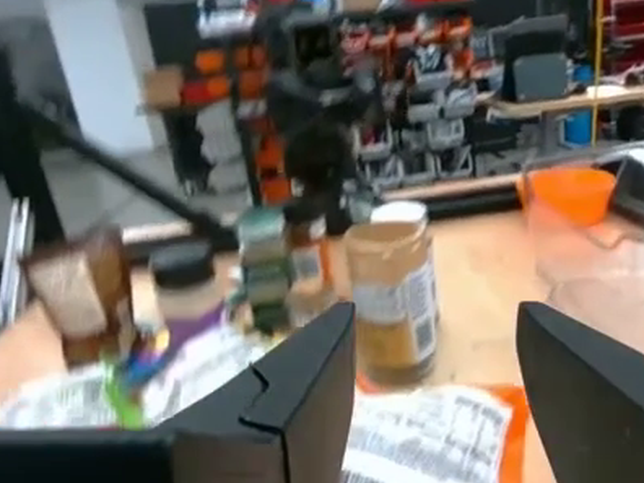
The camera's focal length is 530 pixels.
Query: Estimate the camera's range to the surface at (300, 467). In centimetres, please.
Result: Looks like 6.6 centimetres.
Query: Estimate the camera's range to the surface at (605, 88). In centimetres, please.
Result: Looks like 211.2 centimetres.
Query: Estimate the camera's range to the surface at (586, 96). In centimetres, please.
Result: Looks like 205.6 centimetres.
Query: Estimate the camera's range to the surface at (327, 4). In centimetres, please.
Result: Looks like 215.3 centimetres.
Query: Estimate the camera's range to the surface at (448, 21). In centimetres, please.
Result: Looks like 208.0 centimetres.
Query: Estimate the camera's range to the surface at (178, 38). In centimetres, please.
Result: Looks like 394.6 centimetres.
